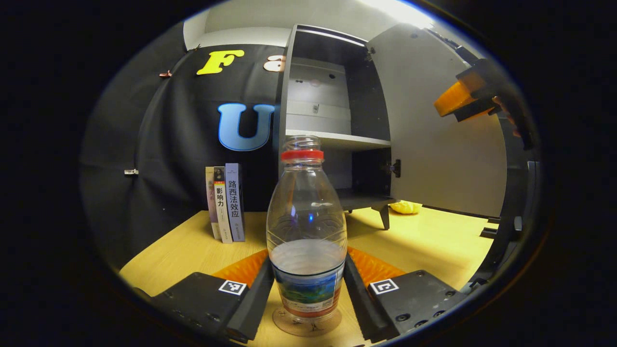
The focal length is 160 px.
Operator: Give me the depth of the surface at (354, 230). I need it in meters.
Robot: From the look of it, the surface at (354, 230) is 0.513 m from the camera.
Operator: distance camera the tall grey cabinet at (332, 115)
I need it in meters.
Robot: The z-distance from the camera to the tall grey cabinet at (332, 115) is 0.676 m.
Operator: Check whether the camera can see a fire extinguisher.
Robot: No.
